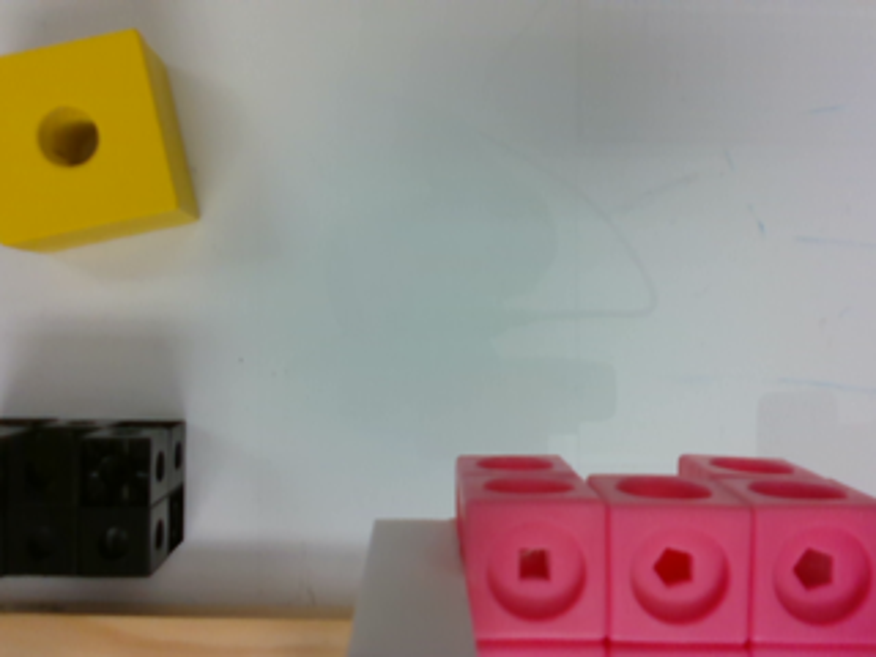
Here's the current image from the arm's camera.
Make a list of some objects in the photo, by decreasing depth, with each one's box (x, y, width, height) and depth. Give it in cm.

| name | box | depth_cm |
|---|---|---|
| black interlocking cube block | [167, 487, 19, 66] | 25.7 |
| yellow cube with hole | [0, 30, 197, 222] | 25.4 |
| black interlocking cube block | [115, 419, 71, 71] | 25.3 |
| black interlocking cube block | [0, 424, 30, 88] | 23.0 |
| black interlocking cube block | [77, 498, 93, 80] | 23.0 |
| black interlocking cube block | [79, 424, 91, 85] | 22.9 |
| black interlocking cube block | [8, 424, 71, 82] | 22.7 |
| black interlocking cube block | [5, 506, 72, 69] | 22.6 |

